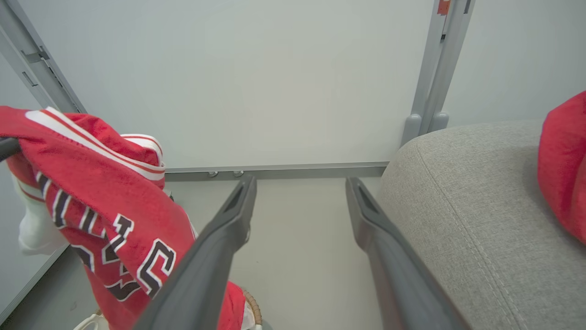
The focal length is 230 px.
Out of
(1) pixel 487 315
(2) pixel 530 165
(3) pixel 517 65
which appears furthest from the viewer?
(3) pixel 517 65

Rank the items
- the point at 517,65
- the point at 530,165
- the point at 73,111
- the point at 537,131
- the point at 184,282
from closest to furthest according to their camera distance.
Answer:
the point at 184,282, the point at 530,165, the point at 537,131, the point at 517,65, the point at 73,111

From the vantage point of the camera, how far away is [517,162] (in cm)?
24.3

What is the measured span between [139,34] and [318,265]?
69.1cm

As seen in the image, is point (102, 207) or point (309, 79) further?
point (309, 79)

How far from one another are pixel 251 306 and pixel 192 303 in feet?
1.13

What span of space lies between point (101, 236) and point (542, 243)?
0.34m

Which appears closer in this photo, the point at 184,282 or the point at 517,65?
the point at 184,282

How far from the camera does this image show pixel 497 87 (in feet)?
1.72

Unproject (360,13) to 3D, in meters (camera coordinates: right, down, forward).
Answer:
(0.141, -0.313, 0.459)

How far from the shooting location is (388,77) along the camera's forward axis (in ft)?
1.75

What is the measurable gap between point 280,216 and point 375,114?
0.39 m

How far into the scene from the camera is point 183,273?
0.06 metres

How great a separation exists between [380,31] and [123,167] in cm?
52.9

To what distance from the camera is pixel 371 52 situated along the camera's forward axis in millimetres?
503

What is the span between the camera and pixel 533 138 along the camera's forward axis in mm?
268

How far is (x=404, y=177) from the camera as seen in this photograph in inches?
12.81

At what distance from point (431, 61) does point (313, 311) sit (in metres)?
0.61

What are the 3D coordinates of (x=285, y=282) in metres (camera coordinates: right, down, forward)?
(-0.016, 0.270, 0.511)

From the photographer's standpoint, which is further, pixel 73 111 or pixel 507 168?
pixel 73 111

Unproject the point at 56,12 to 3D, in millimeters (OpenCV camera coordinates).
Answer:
(-559, -357, 487)

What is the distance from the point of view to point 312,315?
45.2cm

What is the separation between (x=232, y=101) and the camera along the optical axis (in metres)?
0.60
